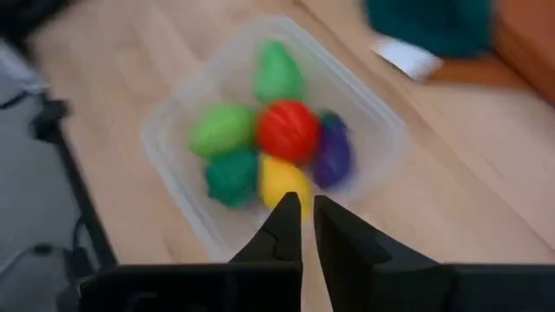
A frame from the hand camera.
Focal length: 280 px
What's the distance from my viewpoint to the spot at pixel x=353, y=118? Answer in a sentence.
Answer: Its depth is about 0.279 m.
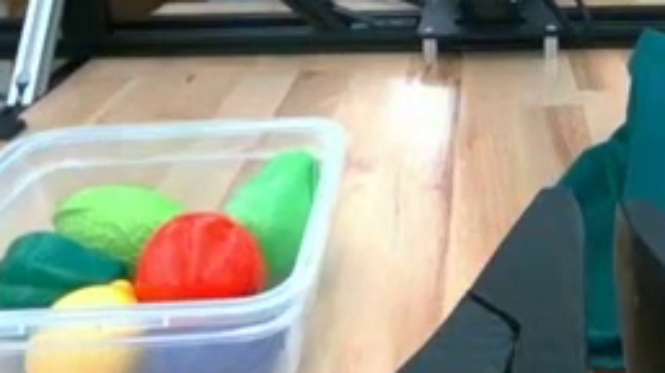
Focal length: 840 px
What's the distance from my viewpoint to the spot at pixel x=542, y=164? Answer in a sentence.
Answer: Its depth is about 0.537 m.
